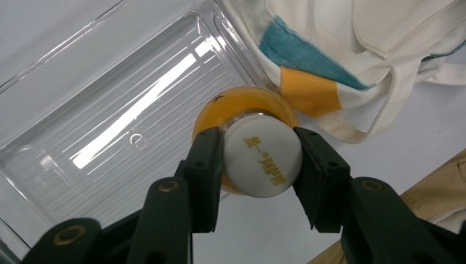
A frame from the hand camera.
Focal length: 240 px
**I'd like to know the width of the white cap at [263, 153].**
roughly 3.0 centimetres

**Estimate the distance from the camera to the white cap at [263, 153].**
roughly 9.1 centimetres

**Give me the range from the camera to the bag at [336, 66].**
roughly 16.3 centimetres

